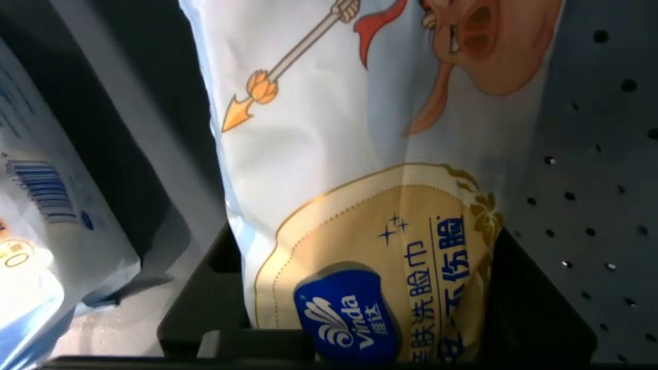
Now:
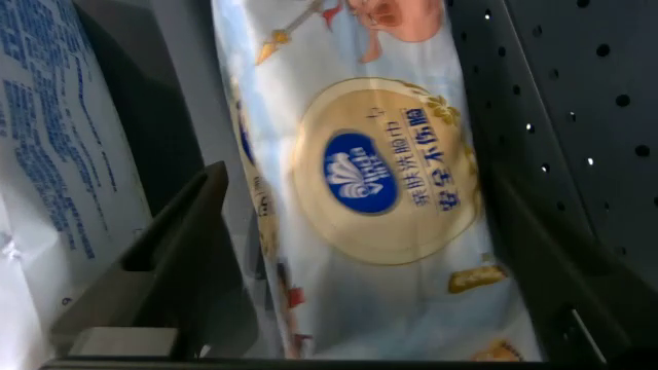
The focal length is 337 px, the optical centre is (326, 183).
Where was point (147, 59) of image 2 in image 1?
[47, 34]
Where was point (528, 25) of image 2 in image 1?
out of view
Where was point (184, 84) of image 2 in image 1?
[86, 51]
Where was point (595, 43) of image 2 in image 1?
out of view
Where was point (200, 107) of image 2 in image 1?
[105, 68]
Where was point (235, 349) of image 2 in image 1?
[174, 255]
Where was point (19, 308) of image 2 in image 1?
out of view
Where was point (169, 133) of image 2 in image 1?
[81, 92]
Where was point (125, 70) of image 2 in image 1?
[29, 45]
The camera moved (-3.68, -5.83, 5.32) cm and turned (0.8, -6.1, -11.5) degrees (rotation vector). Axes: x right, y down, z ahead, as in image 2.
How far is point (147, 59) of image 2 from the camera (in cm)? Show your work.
Same point in image 1: (47, 34)
Lens distortion: small
Corrected for the turn = (47, 34) rotated by (-0.8, 6.1, 11.5) degrees = (135, 5)
Shift in y = 5 - 59 = -54 px
Pixels from centre = 5 - 183 = -178 px
Depth = (focal length · move down - pixels from centre · move ahead) / shift = (337 · (-5.83) - (-178) · 5.32) / (-54) = (-1964.71 - (-946.96)) / (-54) = -1017.75 / (-54) = 18.8 cm
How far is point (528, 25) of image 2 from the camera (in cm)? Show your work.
Same point in image 1: out of view, so can't triangulate
Depth by eye ≈ 19.4 cm
